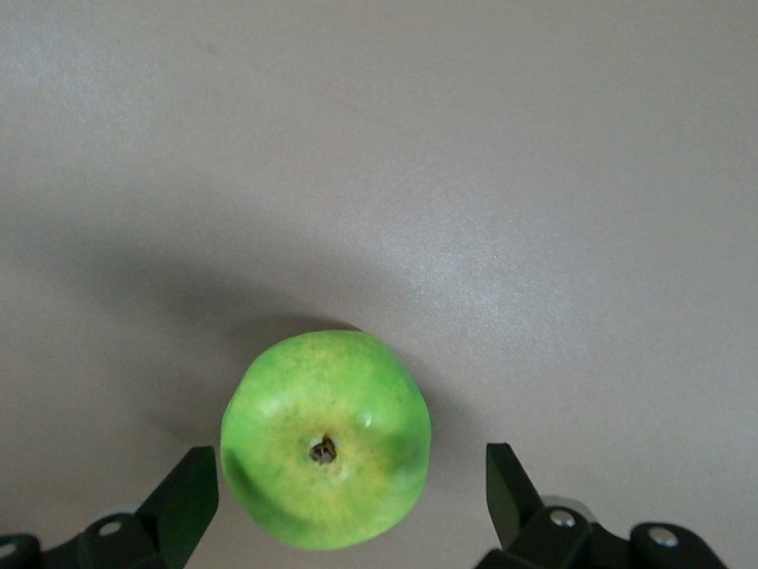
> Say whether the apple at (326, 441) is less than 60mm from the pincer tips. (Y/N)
Y
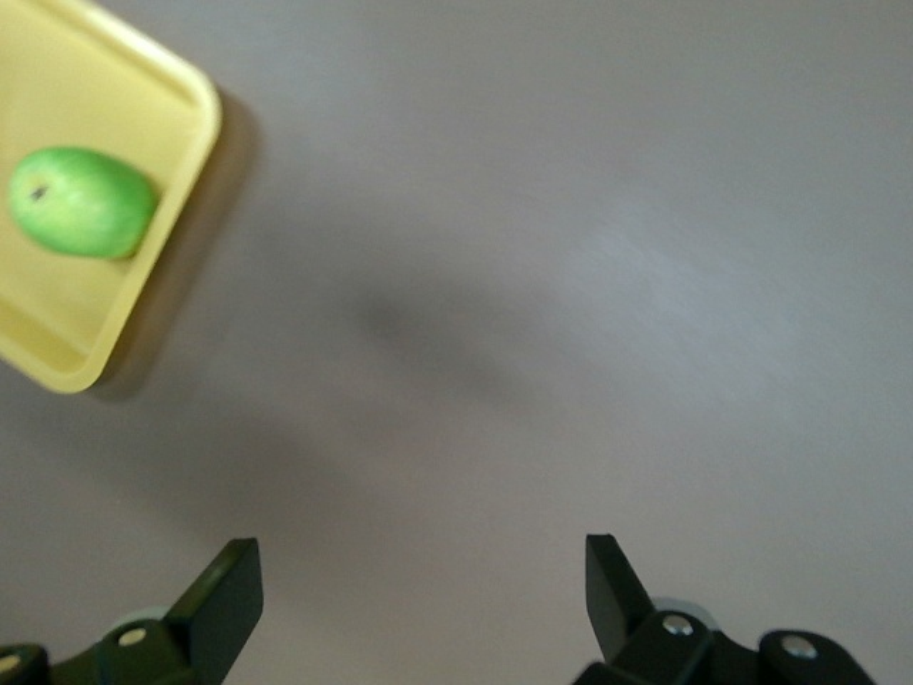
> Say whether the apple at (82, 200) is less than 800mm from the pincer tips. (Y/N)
Y
